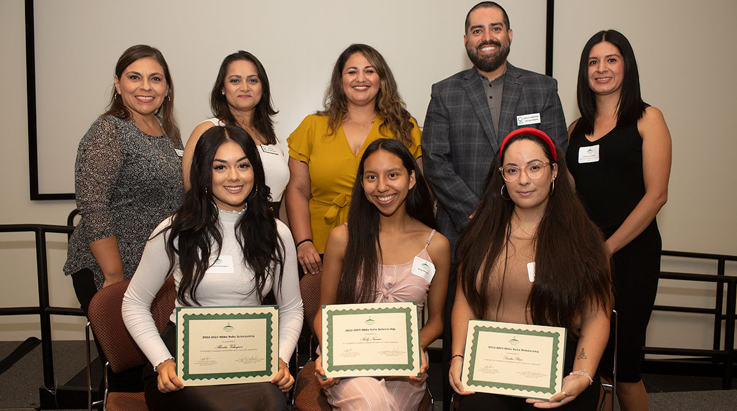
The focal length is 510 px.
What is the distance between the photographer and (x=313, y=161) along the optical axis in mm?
3029

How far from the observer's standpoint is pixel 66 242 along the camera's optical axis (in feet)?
15.1

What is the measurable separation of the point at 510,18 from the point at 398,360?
11.3 feet

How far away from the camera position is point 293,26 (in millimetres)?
4301

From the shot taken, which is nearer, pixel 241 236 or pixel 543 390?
pixel 543 390

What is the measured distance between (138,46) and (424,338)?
2.12m

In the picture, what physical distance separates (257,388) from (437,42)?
3.33 metres

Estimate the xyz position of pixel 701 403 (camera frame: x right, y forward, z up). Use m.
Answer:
(2.40, 3.71, -1.43)

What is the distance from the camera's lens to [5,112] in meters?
4.32

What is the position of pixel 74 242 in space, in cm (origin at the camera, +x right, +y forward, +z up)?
(-152, 265, -19)

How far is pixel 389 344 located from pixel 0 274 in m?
4.15

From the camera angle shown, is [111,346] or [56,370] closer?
[111,346]

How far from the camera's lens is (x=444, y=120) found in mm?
2904

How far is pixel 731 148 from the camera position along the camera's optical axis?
4730 millimetres

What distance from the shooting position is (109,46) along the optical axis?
4.25m

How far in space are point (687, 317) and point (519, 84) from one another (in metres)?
3.39

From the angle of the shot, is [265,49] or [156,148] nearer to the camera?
[156,148]

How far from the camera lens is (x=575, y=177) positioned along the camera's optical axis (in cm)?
288

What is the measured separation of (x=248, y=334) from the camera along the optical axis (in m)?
1.96

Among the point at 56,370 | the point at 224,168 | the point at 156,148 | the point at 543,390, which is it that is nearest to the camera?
the point at 543,390

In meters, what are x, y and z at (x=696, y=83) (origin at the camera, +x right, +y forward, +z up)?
(2.96, 4.64, 1.10)

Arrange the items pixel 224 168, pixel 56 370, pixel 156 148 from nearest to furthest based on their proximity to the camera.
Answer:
pixel 224 168 → pixel 156 148 → pixel 56 370

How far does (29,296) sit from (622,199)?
478cm
